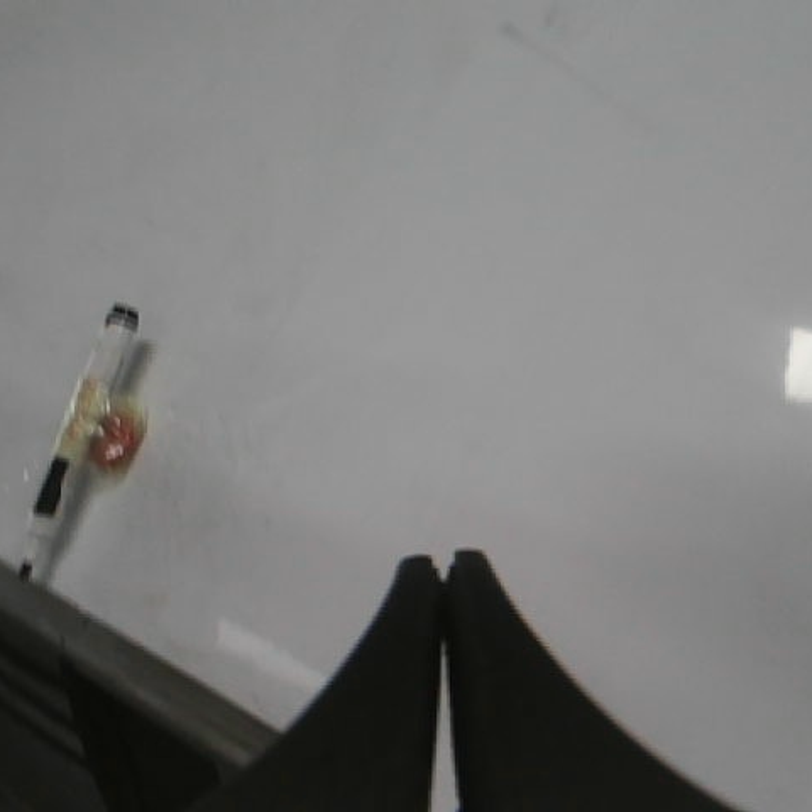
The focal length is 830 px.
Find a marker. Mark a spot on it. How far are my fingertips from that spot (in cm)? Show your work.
Where the fingertips would meet: pixel (453, 613), depth ≈ 11.7 cm
Marker: pixel (78, 437), depth ≈ 40.0 cm
Forward = object depth - fingertip depth = 40.0 - 11.7 = 28.3 cm
Right of the fingertips ≈ -17.8 cm
Down from the fingertips ≈ -0.8 cm
Total distance = sqrt(forward^2 + right^2 + down^2) = sqrt(28.3^2 + (-17.8)^2 + (-0.8)^2) = 33.4 cm
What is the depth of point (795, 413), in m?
0.282
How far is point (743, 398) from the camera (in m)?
0.291
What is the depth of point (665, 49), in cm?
36.0
